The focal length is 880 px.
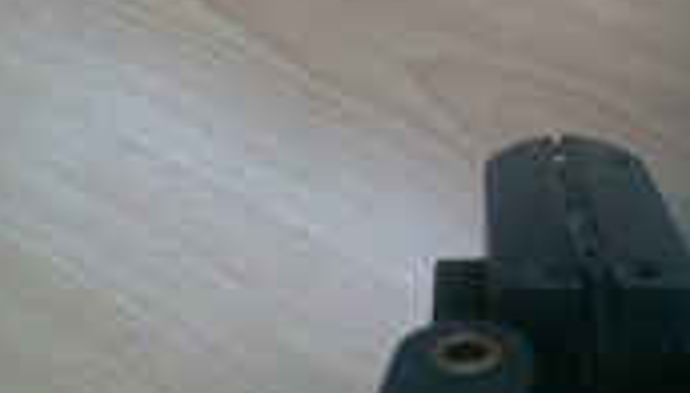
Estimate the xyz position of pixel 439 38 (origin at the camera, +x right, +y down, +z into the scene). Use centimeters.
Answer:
(2.1, -3.5, 19.2)

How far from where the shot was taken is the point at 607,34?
0.19m

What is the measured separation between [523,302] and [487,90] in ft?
0.37

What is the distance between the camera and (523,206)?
94 mm

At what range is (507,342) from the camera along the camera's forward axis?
7.3 centimetres

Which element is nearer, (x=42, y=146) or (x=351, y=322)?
(x=351, y=322)

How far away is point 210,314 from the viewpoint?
6.62 inches

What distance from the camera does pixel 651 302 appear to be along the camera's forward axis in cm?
7.6

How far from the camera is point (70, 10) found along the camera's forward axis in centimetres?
20.4

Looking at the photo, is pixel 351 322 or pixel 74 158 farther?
pixel 74 158

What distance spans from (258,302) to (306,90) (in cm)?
4.8

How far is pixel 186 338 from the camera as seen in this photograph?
6.55 inches

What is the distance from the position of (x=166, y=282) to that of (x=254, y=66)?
0.05m

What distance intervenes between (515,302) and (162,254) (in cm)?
10.8

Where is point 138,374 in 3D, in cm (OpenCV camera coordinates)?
(-3.6, 3.2, 16.4)

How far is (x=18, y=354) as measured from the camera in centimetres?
16.8

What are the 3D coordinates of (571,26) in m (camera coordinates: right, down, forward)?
(0.051, -0.039, 0.191)

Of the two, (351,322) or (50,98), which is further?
(50,98)

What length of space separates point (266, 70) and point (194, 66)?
0.01 m

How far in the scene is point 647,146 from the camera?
0.18 m

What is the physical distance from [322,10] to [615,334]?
0.448 ft
